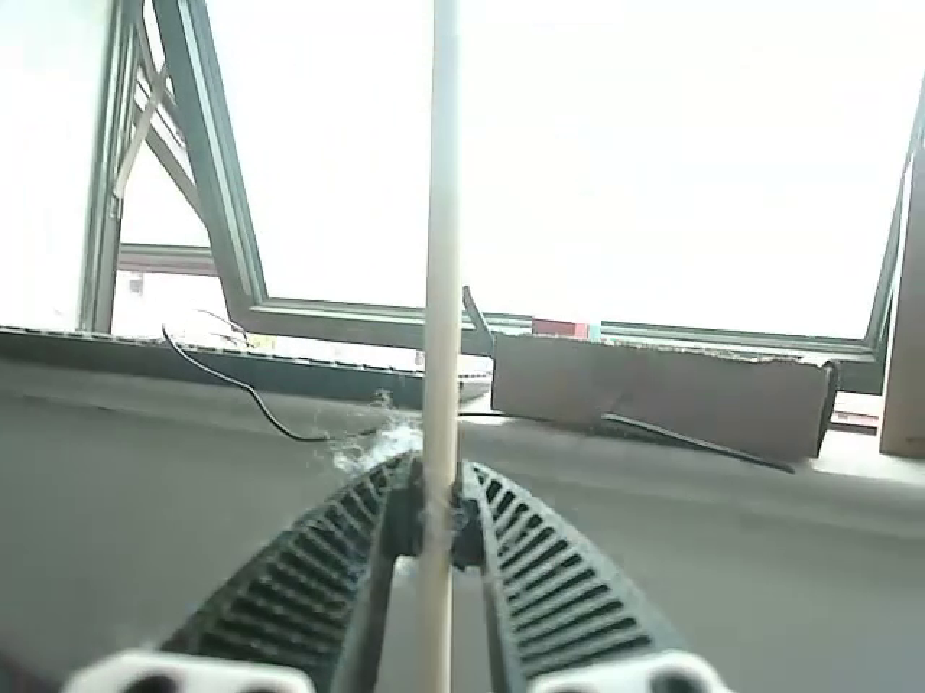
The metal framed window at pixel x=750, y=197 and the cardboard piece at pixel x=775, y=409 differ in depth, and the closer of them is the cardboard piece.
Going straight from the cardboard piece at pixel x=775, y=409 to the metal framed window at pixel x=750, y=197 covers 40.8 cm.
